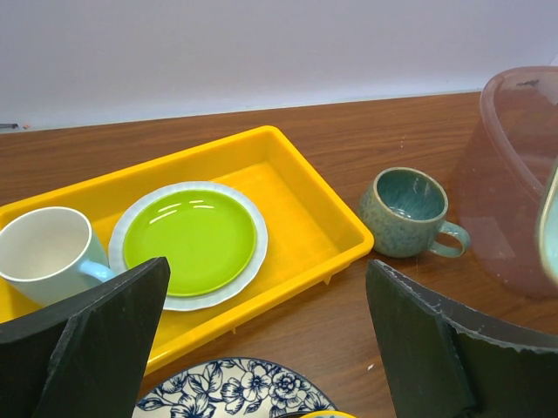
<question>For this image, determine the depth of point <497, 171>.</question>
<answer>38.6 cm</answer>
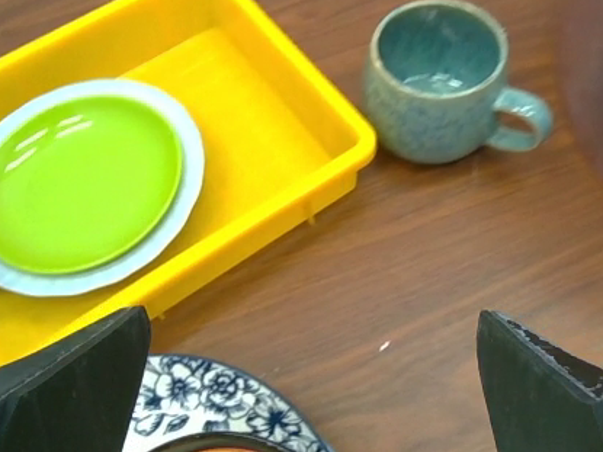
<question>For this image, determine the depth of point <314, 313>.</question>
<answer>39.4 cm</answer>
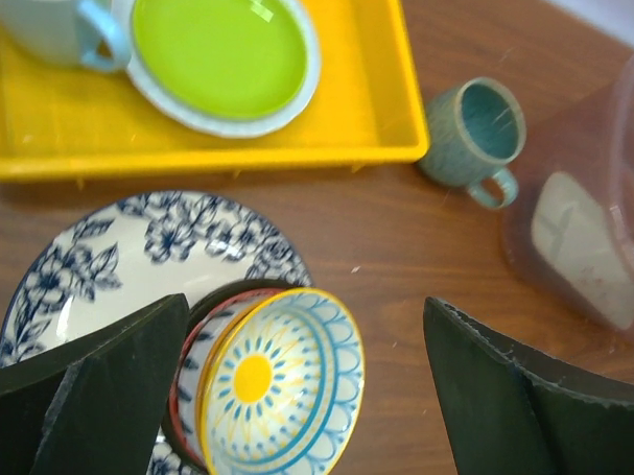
<question>For this image, determine the depth of point <203, 89>.</question>
<answer>34.6 cm</answer>
